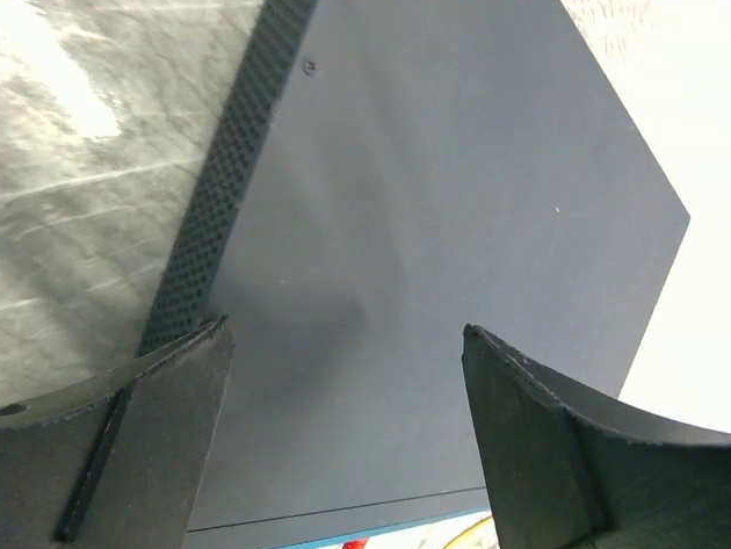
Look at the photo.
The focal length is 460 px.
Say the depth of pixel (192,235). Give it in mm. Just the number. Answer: 166
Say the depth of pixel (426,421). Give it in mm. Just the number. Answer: 244
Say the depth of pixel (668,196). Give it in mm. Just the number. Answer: 388
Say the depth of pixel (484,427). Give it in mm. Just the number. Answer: 123
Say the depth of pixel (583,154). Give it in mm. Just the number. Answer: 275
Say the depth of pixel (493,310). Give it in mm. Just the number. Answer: 257
